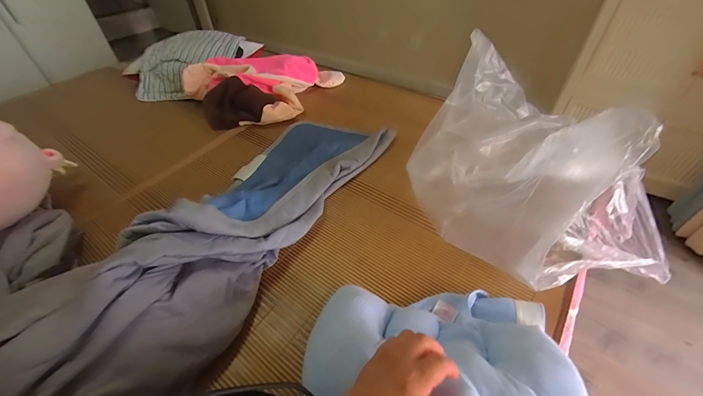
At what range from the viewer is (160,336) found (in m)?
0.41

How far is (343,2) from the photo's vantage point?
1.51m

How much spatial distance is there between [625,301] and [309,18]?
1755mm

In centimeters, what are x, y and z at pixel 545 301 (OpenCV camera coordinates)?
(32.4, 17.2, 51.0)

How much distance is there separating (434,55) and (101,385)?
197.1 cm

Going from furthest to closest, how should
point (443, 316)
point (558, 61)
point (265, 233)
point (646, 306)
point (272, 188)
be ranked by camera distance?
point (558, 61) → point (646, 306) → point (272, 188) → point (265, 233) → point (443, 316)

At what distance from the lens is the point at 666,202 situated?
135.8 centimetres

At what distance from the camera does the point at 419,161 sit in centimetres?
56.4

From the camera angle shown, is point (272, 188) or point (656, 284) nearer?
point (272, 188)

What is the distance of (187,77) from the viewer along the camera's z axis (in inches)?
41.57

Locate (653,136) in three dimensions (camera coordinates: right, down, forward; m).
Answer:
(0.356, -0.072, 0.359)

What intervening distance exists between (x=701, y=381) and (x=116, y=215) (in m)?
1.67

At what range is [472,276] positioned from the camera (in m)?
0.56

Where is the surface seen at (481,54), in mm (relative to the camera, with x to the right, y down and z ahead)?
(221, -244, 517)

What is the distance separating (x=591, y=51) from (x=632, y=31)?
0.401ft

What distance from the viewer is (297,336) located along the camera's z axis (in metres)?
0.50

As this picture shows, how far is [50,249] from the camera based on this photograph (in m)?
0.57

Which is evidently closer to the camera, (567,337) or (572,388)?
(572,388)

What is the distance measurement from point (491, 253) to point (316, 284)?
1.032 feet

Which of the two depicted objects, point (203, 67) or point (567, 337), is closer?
point (567, 337)

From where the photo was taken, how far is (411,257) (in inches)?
23.14

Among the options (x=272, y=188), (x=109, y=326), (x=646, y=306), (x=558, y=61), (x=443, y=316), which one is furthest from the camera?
(x=558, y=61)

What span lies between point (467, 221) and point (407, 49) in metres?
1.57
